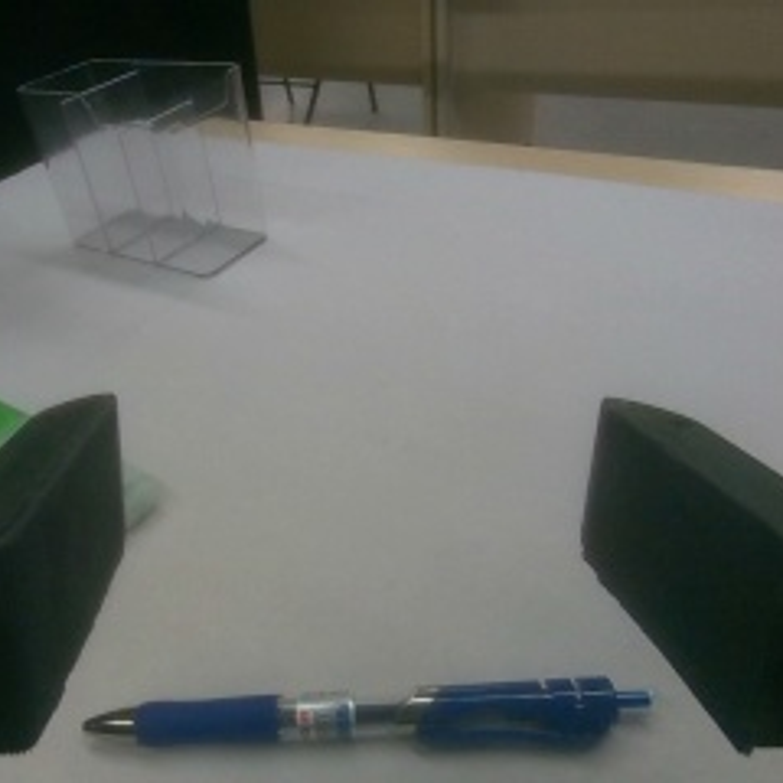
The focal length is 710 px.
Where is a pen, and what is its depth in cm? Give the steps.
Position in the image: (552, 712)
Opposite edges: (109, 712), (618, 712)
Span in pixels = 618 - 109 = 509 px
True span ≈ 13.2 cm
Distance from the camera = focal length × true span / span in pixels = 710 × 13.2 / 509 = 18.4 cm
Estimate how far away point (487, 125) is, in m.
2.024
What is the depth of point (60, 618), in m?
0.078
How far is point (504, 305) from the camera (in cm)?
34.3
